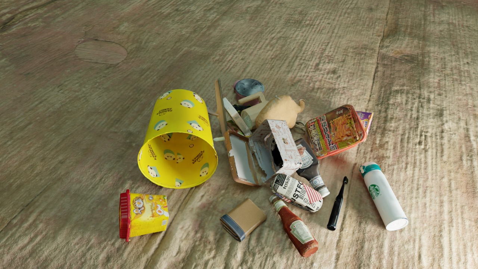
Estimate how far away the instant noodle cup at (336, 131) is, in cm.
119.3
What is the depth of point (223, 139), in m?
1.14
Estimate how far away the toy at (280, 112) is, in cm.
122.3
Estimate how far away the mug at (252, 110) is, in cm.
127.0
